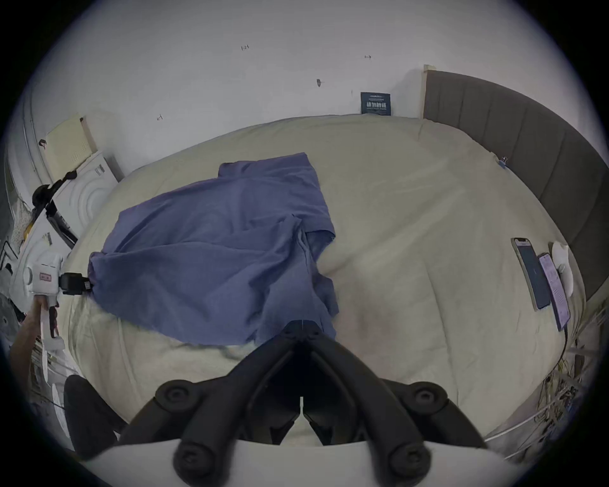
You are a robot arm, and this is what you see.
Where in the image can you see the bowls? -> Not in frame
